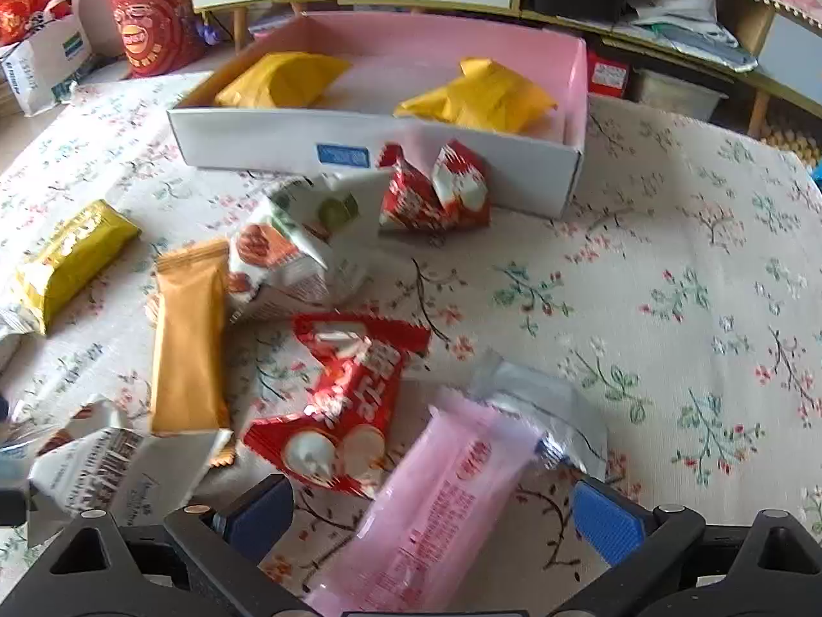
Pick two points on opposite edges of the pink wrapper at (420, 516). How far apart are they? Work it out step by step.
Actual span ~ 3.6 cm
Edges: (381, 490), (477, 555)
Span in the image = sqrt((477 - 381)**2 + (555 - 490)**2) = 116 px
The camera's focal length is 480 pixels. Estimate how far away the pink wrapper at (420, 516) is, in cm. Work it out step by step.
Depth = focal length * actual span / span in the image = 480 * 3.6 / 116 = 14.9 cm
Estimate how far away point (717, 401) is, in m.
0.197
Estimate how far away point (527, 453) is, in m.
0.154
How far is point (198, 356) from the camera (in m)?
0.181
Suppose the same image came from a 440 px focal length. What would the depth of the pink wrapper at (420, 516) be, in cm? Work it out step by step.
Depth = focal length * actual span / span in the image = 440 * 3.6 / 116 = 13.7 cm
